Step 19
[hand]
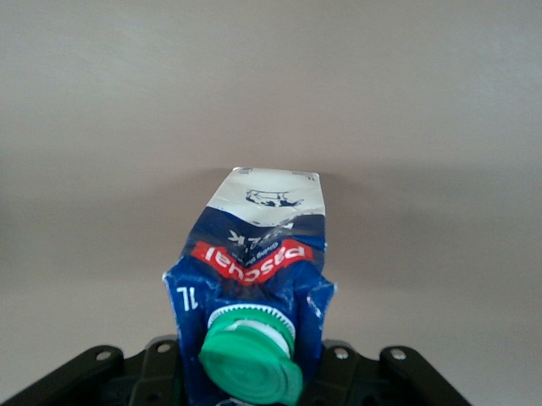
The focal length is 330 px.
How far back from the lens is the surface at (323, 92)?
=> 0.307 metres
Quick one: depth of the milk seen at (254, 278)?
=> 0.120 metres
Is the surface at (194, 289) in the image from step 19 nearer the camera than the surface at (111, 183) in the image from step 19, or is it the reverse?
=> the surface at (194, 289) in the image from step 19
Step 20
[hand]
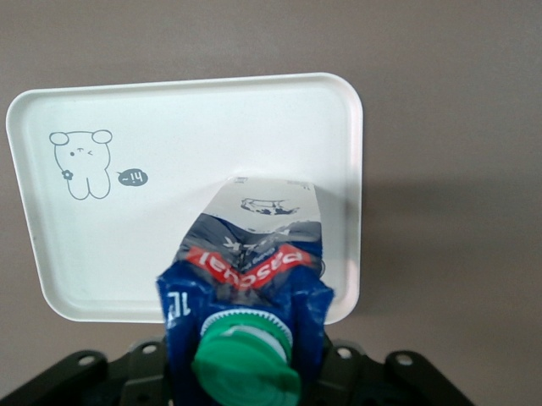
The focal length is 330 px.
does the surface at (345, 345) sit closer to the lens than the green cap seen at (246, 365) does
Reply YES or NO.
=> NO
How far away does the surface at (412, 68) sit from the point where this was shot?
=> 0.259 metres
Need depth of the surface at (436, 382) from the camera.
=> 0.097 metres
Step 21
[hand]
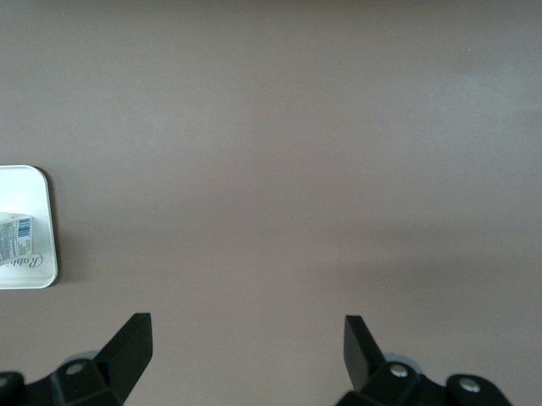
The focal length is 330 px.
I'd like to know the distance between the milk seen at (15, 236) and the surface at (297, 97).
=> 0.523 metres
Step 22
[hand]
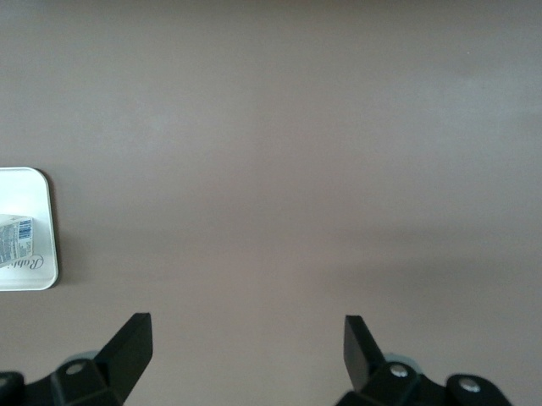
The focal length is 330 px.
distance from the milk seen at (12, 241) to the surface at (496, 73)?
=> 0.848 metres
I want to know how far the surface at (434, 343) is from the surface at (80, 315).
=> 0.655 metres
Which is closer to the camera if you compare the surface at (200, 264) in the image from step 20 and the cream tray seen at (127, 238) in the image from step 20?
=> the surface at (200, 264) in the image from step 20
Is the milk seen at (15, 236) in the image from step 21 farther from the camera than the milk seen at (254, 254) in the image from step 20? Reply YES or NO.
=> YES
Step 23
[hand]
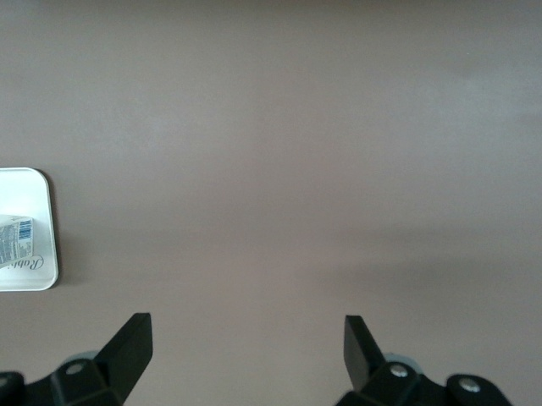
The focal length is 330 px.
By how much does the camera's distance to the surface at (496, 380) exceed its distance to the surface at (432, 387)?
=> 0.505 metres
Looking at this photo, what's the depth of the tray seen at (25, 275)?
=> 0.584 metres
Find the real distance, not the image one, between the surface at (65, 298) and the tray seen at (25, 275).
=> 0.079 metres
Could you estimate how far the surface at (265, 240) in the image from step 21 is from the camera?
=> 0.577 metres
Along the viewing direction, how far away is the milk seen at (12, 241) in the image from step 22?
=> 0.536 metres
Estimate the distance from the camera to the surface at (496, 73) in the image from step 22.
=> 0.537 metres
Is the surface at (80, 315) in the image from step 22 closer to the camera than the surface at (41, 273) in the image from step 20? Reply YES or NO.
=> NO
